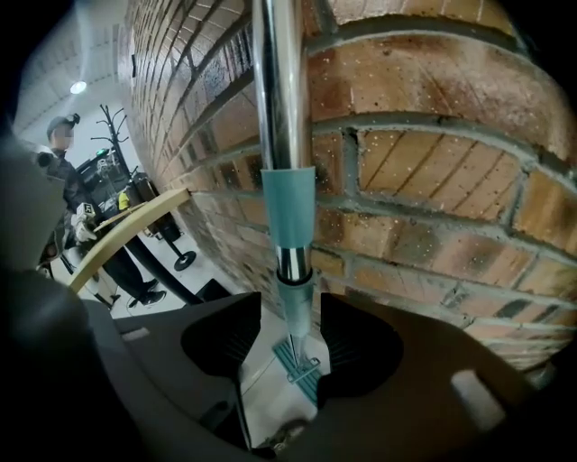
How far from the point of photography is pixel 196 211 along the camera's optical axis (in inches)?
18.27

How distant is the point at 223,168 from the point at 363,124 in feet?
0.62

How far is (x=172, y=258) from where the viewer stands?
1828mm

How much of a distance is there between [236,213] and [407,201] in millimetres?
248

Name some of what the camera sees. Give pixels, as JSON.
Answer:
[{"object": "mop", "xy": [280, 89]}]

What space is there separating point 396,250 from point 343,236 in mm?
51

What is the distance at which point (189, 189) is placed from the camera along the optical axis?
1.155 feet

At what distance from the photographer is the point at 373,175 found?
82mm

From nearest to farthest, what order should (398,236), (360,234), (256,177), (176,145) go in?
(398,236) → (360,234) → (256,177) → (176,145)

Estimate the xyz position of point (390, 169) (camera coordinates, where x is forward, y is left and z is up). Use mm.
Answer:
(73, -66, 39)

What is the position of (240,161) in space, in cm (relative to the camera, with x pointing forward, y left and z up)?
(15.3, 6.1, 8.2)

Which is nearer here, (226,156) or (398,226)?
(398,226)

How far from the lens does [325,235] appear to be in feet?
0.47

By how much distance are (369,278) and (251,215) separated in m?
0.19

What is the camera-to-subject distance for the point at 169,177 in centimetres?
46.7

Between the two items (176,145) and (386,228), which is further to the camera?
(176,145)

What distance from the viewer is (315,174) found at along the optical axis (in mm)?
109

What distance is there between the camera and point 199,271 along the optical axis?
135.8 centimetres
